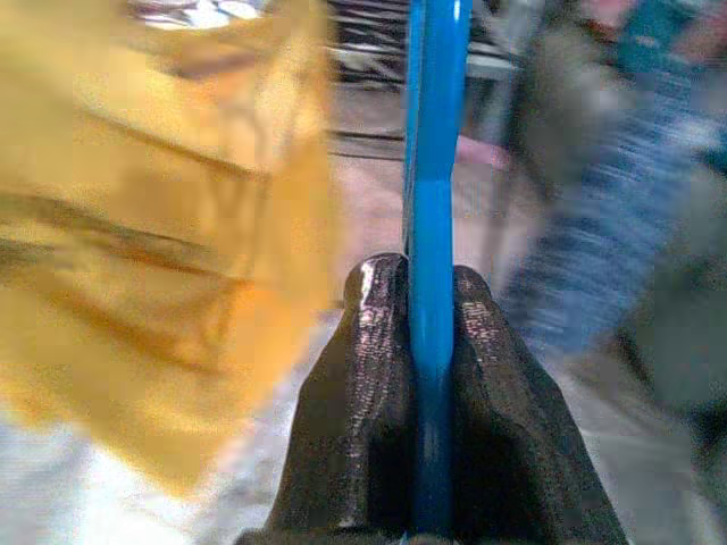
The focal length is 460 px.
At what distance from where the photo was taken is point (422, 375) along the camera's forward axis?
2.68 inches

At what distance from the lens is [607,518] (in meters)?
0.055

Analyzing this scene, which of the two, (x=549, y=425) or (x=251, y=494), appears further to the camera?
(x=251, y=494)

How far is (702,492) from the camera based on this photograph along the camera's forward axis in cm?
80.3

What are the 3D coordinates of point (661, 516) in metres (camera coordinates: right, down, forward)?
(0.547, 0.453, 0.841)

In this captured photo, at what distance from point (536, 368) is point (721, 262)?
93.7 centimetres

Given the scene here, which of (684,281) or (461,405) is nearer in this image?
(461,405)

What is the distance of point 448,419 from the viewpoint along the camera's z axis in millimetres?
67

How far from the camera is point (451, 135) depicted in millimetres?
74

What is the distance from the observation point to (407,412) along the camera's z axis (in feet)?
0.203

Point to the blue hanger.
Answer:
(432,170)

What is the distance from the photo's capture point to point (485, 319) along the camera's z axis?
0.072m

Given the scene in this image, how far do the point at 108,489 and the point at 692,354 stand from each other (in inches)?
40.79

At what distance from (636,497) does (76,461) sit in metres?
1.011

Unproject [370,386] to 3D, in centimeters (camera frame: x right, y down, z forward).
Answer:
(0.1, 1.6, 6.1)

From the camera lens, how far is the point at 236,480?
79.7cm

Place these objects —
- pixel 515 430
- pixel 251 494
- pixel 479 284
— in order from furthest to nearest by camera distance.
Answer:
pixel 251 494, pixel 479 284, pixel 515 430

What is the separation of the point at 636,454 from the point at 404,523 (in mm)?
1055
